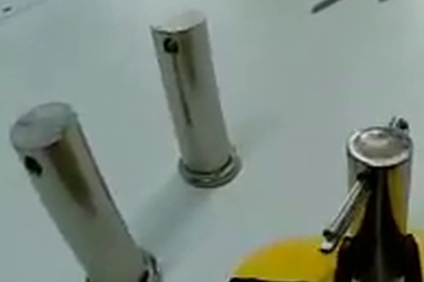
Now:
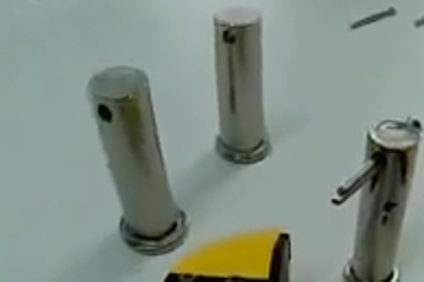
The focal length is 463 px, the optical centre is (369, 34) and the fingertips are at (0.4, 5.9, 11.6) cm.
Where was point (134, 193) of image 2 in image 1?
[90, 248]
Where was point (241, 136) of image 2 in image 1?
[204, 156]
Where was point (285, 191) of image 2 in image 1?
[262, 212]
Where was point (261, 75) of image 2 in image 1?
[214, 83]
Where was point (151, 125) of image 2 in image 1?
[92, 168]
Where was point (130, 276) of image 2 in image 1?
out of view
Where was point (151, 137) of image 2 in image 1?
[96, 182]
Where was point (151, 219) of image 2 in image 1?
[118, 273]
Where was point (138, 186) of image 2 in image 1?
[94, 239]
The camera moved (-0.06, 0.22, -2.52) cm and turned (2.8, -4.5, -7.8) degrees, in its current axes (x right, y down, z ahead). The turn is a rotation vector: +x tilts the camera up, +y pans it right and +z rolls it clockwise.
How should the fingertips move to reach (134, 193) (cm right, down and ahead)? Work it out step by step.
In image 1: (90, 248)
Lens distortion: too large to triangulate
Depth by eye ≈ 12.9 cm
Right of the camera ≈ -7.6 cm
Down from the camera ≈ 5.1 cm
Offset = (right, down, depth) - fingertips = (-7.6, 5.1, 12.9) - (0.4, 5.9, 11.6) = (-8.0, -0.8, 1.3) cm
If I closed now, would that point be between the fingertips? no
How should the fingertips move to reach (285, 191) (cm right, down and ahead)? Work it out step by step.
In image 1: (262, 212)
Lens distortion: too large to triangulate
Depth by eye ≈ 18.0 cm
Right of the camera ≈ -3.4 cm
Down from the camera ≈ 6.4 cm
Offset = (right, down, depth) - fingertips = (-3.4, 6.4, 18.0) - (0.4, 5.9, 11.6) = (-3.8, 0.5, 6.4) cm
If I closed now, would that point be between the fingertips? no
